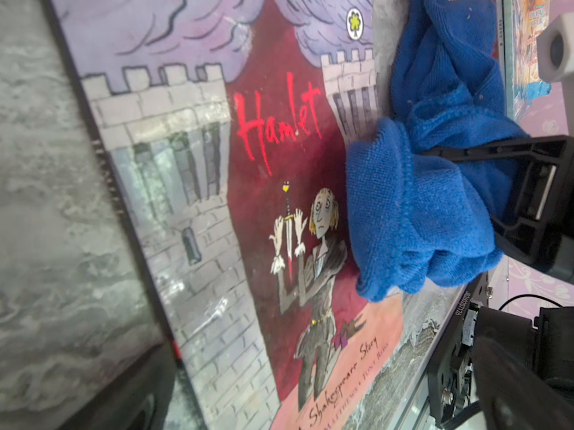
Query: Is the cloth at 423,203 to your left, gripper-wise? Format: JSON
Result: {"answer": false}
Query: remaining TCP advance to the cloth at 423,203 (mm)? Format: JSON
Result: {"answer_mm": 64}
